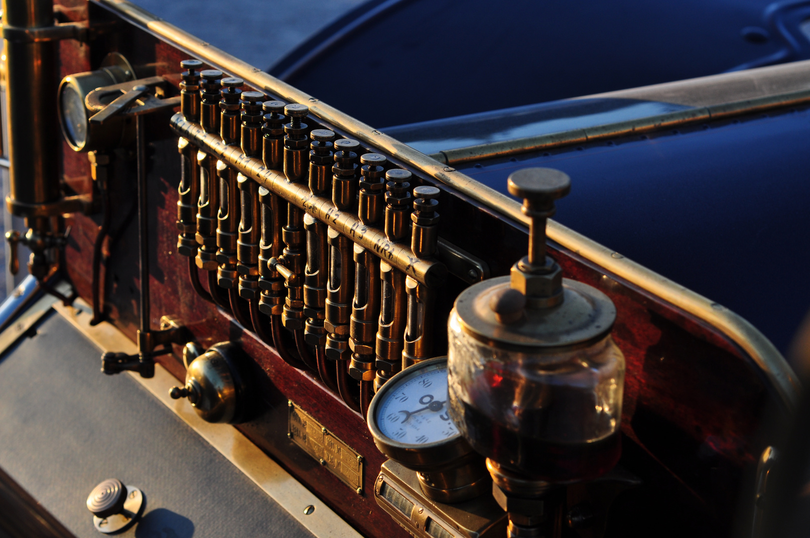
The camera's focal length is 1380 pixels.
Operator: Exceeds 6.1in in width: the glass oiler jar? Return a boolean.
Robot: False
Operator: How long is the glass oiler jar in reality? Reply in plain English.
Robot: It's about 6.1in long.
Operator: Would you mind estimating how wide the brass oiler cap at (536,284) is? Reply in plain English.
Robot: Around 3.5in, I'd say.
